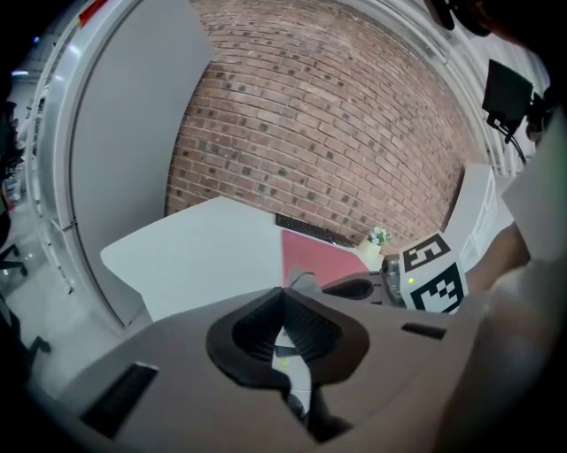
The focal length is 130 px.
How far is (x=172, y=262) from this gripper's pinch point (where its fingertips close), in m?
0.226

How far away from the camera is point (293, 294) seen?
0.094m

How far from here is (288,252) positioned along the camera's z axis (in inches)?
15.70

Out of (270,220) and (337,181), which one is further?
(337,181)

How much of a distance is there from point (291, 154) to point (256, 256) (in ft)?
1.750

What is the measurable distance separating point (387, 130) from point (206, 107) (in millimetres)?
1018

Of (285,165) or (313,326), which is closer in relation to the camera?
(313,326)

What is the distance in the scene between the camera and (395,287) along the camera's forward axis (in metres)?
0.119

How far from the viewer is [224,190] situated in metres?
0.670

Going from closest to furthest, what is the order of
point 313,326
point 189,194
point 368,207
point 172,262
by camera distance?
point 313,326 → point 172,262 → point 189,194 → point 368,207

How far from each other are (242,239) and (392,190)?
3.000 ft

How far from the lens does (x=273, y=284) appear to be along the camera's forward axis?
0.840 ft

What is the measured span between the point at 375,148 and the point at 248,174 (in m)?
0.725

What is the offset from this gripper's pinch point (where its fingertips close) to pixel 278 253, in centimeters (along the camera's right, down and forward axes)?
(-1.7, 3.3, 26.4)

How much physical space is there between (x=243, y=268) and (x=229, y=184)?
531 millimetres

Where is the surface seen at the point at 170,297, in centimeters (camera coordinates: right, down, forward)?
(-15.9, 10.7, 14.3)

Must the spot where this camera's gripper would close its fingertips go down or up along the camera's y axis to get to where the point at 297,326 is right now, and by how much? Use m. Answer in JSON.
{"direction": "down", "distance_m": 0.023}

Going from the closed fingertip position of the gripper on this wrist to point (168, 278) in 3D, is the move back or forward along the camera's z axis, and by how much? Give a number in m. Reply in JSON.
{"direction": "forward", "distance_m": 0.058}

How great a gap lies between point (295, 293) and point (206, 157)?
0.763 meters

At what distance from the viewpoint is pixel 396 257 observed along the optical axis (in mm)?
137

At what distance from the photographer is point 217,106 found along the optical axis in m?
0.513

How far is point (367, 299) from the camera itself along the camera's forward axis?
0.132m

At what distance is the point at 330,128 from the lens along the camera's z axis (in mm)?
578

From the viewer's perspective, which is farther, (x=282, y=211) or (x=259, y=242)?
(x=282, y=211)

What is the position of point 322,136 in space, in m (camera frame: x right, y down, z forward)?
(0.204, -0.441, 0.593)

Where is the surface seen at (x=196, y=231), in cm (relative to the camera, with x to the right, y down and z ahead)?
(-22.4, 2.1, 31.5)

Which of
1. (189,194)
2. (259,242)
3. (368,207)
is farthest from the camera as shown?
(368,207)
